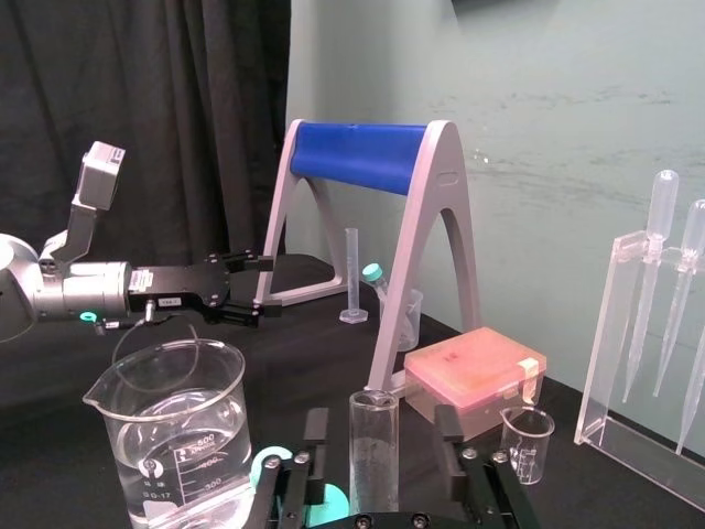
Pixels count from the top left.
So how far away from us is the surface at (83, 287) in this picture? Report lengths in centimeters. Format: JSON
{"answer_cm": 40.4}
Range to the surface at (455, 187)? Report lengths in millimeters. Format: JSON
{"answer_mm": 415}
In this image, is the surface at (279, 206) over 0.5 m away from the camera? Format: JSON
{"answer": true}
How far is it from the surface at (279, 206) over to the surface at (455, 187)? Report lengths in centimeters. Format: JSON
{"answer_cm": 29.3}
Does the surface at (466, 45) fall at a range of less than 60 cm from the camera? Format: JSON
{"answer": false}
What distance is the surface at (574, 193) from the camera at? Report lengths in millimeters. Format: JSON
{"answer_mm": 684}
